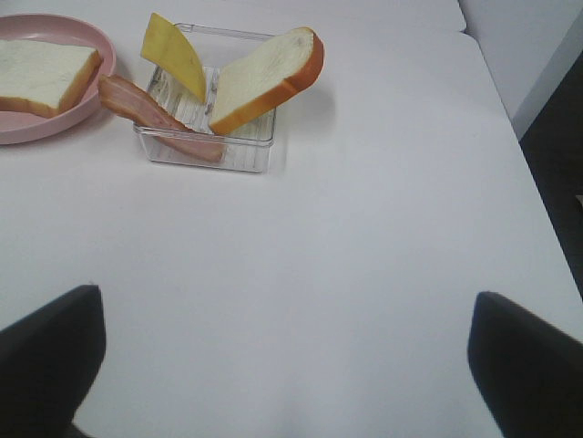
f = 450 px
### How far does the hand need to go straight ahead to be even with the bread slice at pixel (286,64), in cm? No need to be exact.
Around 36 cm.

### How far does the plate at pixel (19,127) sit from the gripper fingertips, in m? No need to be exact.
Around 0.45 m.

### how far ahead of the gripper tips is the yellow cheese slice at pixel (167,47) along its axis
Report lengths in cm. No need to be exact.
Around 42 cm.

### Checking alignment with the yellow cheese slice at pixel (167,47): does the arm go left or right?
Left.

